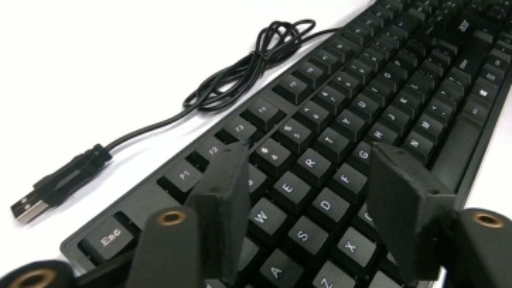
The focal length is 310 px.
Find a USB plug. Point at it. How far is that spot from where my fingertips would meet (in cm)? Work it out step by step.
Where the fingertips would meet: pixel (308, 167), depth ≈ 11.4 cm
USB plug: pixel (58, 185), depth ≈ 14.2 cm
Forward = object depth - fingertip depth = 14.2 - 11.4 = 2.8 cm
Right of the fingertips ≈ -11.4 cm
Down from the fingertips ≈ 1.1 cm
Total distance = √(forward² + right² + down²) = √(2.8² + (-11.4)² + 1.1²) = 11.8 cm
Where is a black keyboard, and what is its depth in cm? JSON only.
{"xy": [402, 82], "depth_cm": 20.9}
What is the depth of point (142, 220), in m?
0.129
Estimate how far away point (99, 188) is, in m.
0.154
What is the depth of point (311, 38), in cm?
24.8
